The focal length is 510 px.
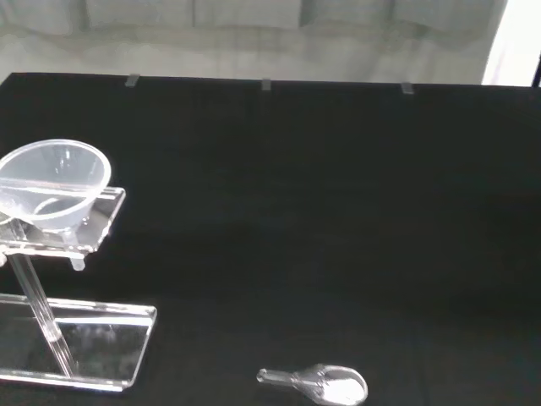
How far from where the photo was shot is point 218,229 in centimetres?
68.7

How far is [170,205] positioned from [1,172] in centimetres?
31.9

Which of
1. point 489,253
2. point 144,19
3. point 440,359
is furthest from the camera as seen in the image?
point 144,19

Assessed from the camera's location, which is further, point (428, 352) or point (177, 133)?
point (177, 133)

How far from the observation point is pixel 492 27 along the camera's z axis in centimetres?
124.2

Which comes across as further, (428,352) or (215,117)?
(215,117)

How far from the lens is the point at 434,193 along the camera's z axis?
752mm

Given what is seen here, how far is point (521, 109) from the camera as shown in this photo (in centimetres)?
93.9

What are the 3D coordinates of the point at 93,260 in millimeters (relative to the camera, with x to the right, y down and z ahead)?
(-221, 71, 641)

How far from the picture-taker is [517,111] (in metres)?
0.933

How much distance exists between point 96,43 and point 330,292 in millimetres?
935

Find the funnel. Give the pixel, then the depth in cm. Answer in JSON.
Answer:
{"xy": [51, 182], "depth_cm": 44.5}

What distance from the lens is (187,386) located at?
515 mm

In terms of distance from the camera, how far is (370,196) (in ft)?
2.444

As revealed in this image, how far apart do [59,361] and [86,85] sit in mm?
605

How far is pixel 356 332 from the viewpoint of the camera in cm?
56.7

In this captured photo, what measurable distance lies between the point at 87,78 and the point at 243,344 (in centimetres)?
67.8

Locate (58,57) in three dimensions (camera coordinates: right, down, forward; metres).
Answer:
(-0.520, -0.358, 1.268)
